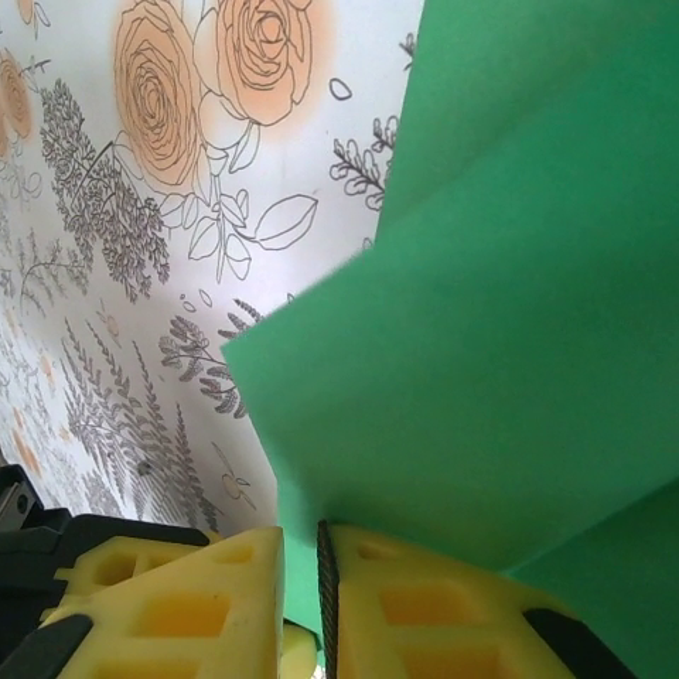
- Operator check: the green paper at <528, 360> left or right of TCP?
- It's right for the green paper at <528, 360>.
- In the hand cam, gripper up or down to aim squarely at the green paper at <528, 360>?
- Go up.
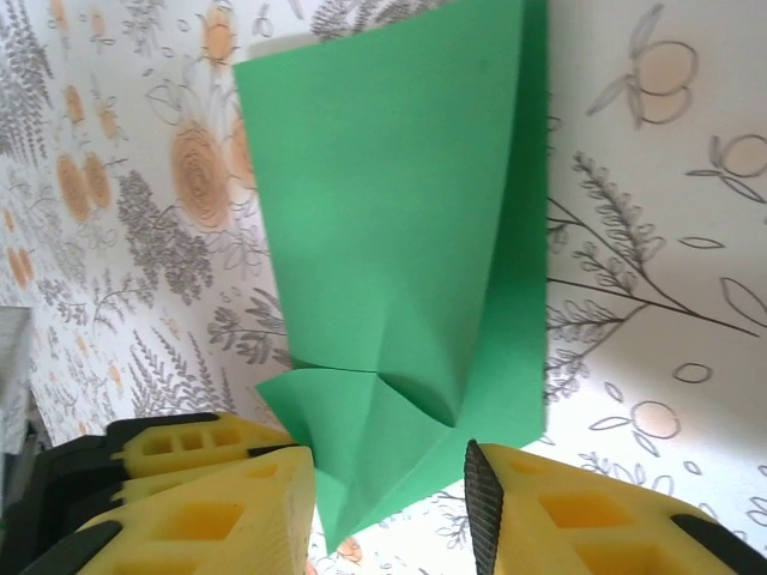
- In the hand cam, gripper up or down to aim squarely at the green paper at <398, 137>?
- Go up.
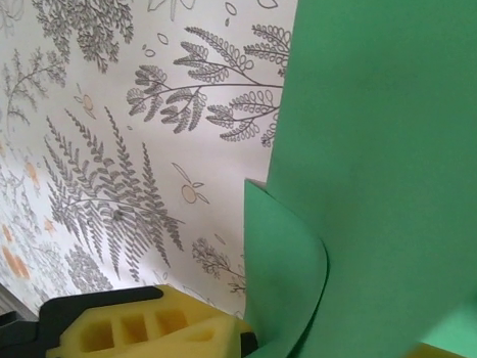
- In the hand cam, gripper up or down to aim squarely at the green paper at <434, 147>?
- Go up.
